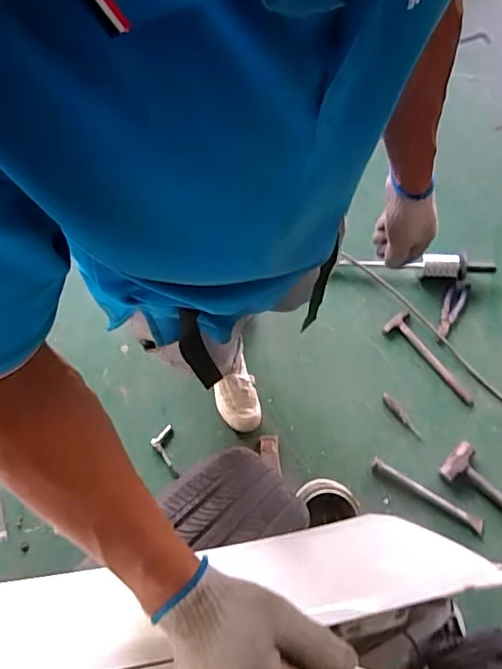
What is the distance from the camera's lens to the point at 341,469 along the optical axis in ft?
4.496

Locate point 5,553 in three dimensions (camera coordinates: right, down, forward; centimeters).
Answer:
(-63.1, 56.1, 131.9)

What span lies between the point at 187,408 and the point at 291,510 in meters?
0.560

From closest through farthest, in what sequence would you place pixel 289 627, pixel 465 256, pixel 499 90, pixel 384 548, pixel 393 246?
pixel 289 627 < pixel 384 548 < pixel 393 246 < pixel 465 256 < pixel 499 90

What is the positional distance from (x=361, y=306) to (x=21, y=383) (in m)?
1.254

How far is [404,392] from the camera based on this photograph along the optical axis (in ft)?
4.705

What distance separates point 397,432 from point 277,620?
1.102 m

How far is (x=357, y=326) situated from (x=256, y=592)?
1178 millimetres

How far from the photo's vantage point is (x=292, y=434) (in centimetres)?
141.0

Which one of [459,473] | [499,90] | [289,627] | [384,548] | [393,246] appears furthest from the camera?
[499,90]

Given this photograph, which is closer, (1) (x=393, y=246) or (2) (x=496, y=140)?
(1) (x=393, y=246)

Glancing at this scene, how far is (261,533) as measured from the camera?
0.809 m

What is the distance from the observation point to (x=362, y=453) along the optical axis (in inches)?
54.62

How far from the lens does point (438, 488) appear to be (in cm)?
135.0

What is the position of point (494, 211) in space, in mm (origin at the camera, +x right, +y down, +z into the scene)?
(725, -367, 1531)

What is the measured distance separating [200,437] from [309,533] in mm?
792

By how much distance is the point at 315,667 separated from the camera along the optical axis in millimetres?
357

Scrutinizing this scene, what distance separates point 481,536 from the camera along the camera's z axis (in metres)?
1.325

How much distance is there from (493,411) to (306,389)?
0.518m

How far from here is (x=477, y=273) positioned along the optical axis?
1.514m

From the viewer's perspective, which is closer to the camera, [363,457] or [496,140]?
[363,457]

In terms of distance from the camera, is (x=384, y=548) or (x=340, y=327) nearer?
(x=384, y=548)

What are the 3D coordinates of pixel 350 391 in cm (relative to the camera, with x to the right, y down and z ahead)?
(27.8, 15.9, 144.4)
